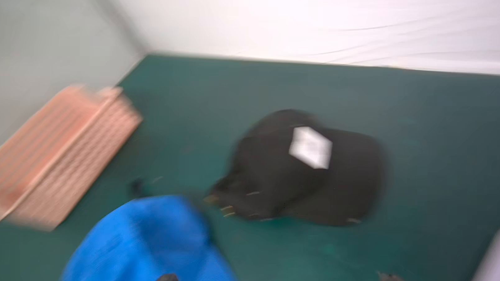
If I crop a thin strip at a time from the right side, which of the brim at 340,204 or the blue cap at 149,240 stays in the picture longer? -> The blue cap.
Putting the brim and the blue cap at 149,240 in a lunchbox without changing their sideways order in the image, on which side does the blue cap at 149,240 end up: left or right? -> Left.
